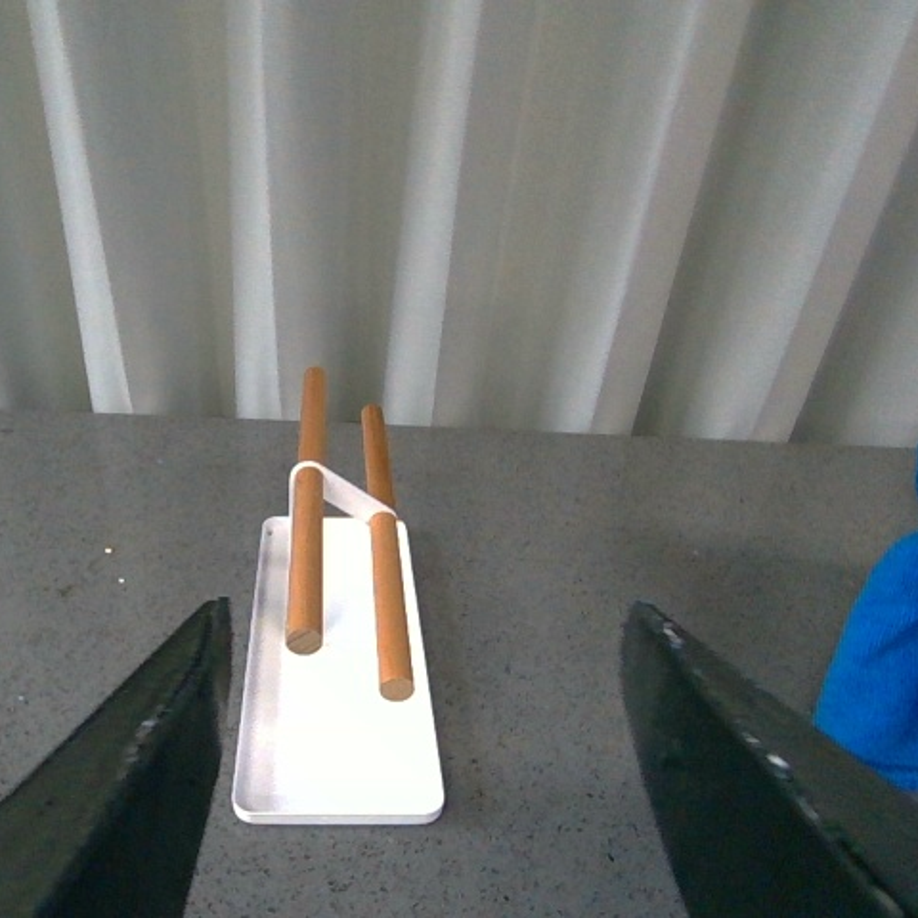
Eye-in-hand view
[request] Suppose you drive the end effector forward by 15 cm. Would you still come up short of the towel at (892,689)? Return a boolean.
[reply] true
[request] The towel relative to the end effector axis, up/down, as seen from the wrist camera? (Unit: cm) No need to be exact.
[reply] 21 cm down
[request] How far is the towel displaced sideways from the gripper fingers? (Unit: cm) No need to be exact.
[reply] 26 cm to the right
